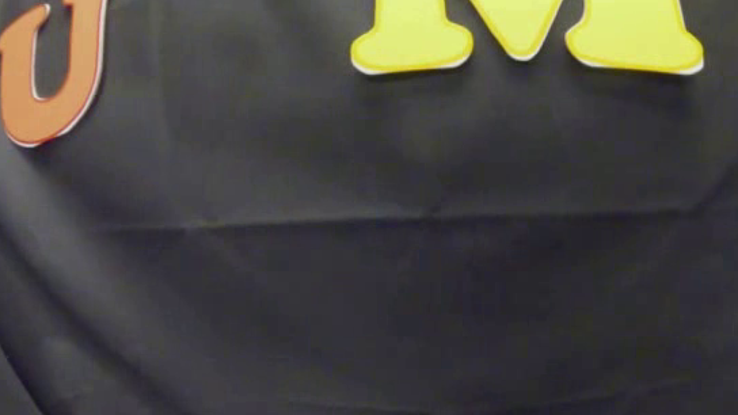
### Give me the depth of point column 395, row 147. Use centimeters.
46.0 cm

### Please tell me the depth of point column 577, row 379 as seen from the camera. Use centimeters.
52.7 cm

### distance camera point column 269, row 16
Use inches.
17.3 in

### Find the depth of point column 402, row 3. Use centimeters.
40.0 cm

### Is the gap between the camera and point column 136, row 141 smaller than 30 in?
yes

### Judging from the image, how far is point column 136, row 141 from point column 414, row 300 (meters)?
0.446 m

